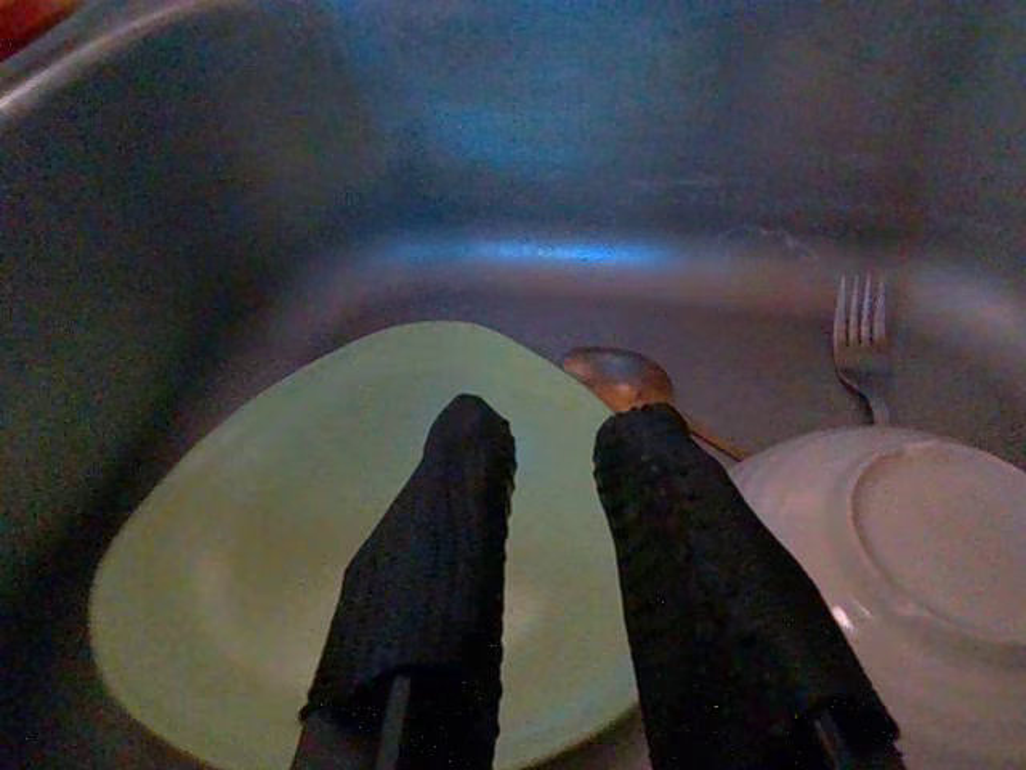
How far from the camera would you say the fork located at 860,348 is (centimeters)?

About 31.9 cm

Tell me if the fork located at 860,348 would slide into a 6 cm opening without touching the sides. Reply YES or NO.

YES

